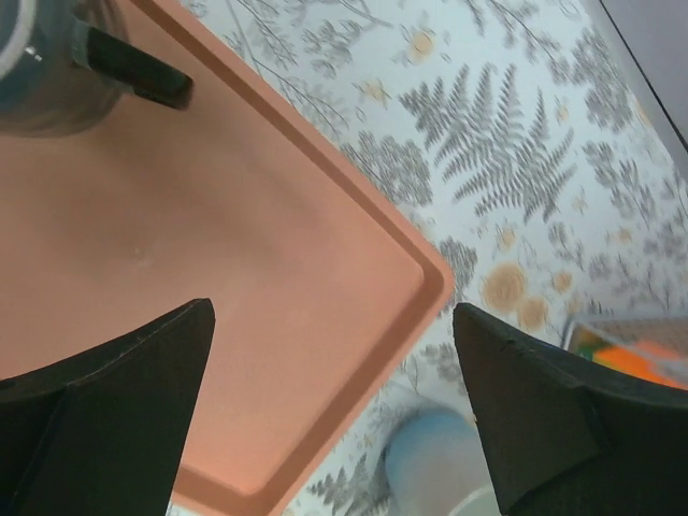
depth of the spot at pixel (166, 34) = 8.4 inches
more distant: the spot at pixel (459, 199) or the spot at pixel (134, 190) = the spot at pixel (459, 199)
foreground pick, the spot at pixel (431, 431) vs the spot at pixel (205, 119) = the spot at pixel (205, 119)
